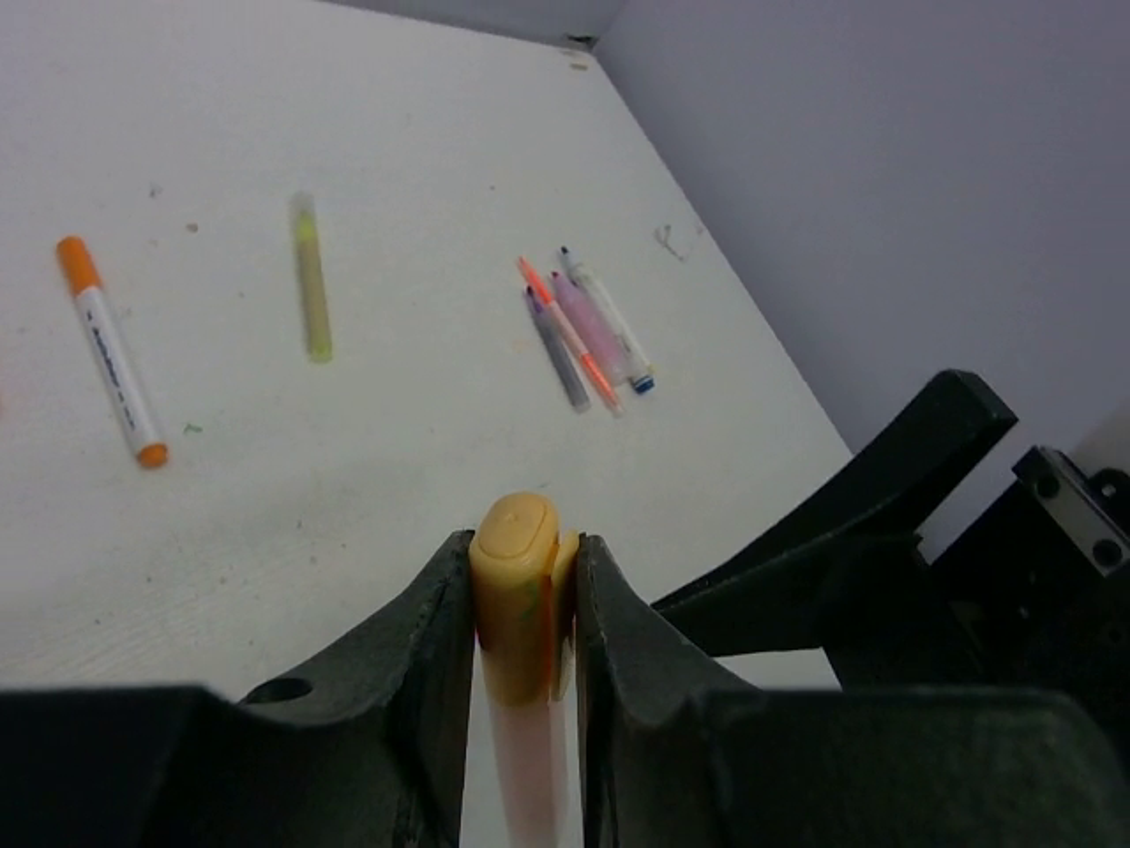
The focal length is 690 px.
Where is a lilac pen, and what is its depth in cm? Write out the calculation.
Position in the image: (578, 308)
Opposite edges: (555, 272), (625, 378)
Size in pixels = √((625 - 555)² + (378 - 272)²) = 127 px
True size ≈ 10.2 cm
Distance from the camera = focal length × true size / size in pixels = 690 × 10.2 / 127 = 55.4 cm
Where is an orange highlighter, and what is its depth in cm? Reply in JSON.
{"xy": [128, 396], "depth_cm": 31.3}
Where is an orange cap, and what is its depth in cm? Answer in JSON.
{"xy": [76, 260], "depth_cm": 32.9}
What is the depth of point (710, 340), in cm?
65.5
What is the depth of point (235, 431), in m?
0.344
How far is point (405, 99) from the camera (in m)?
0.546
